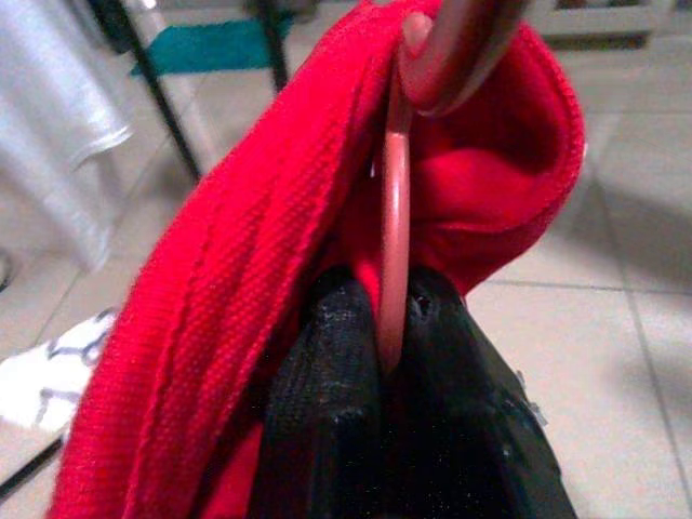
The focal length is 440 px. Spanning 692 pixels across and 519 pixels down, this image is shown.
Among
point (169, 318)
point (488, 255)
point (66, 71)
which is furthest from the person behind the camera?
point (66, 71)

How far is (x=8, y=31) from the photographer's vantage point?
0.437m

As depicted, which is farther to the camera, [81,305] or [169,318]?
[81,305]

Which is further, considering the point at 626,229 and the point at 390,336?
the point at 626,229

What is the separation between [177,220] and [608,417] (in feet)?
2.582

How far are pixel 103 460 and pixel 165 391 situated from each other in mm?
13

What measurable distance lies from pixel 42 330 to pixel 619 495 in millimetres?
1038

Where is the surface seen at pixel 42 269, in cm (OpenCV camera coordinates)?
(-68.3, 2.2, 95.9)

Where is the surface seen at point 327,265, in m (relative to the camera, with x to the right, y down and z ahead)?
(-0.005, 0.001, 0.080)

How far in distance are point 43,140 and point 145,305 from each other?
19.36 inches

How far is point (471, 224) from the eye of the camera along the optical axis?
85 millimetres

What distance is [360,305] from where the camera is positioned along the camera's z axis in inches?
2.82

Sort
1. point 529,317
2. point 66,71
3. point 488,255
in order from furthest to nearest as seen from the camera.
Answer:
point 529,317
point 66,71
point 488,255

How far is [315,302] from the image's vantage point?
0.072m

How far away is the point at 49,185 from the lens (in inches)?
17.26

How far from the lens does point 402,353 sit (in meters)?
0.070

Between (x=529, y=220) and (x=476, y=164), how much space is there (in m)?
0.014

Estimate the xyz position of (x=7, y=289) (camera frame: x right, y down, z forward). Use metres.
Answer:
(-0.744, 0.063, 0.937)

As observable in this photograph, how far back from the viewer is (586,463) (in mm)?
644

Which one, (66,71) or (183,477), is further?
(66,71)

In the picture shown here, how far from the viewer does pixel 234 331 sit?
0.209 feet

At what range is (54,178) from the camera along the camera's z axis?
442mm

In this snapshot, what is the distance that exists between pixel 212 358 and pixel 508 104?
0.209 ft
